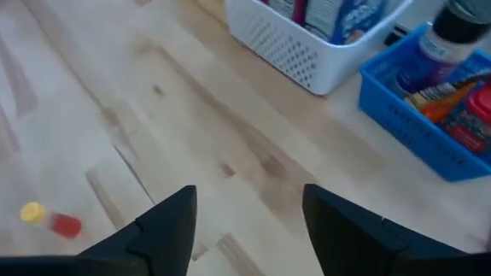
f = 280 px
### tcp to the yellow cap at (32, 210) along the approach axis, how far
Roughly 9.8 cm.

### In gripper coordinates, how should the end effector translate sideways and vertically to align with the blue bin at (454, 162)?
19.6 cm to the right, 4.2 cm down.

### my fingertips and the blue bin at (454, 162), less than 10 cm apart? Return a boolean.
false

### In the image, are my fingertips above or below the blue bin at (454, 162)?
Below.

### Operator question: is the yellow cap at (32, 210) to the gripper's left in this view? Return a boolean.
true

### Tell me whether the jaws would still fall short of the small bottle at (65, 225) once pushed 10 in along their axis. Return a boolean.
false

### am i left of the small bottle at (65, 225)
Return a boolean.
false

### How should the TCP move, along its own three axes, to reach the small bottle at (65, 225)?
16.6 cm to the left, 10.0 cm down, 12.3 cm forward.

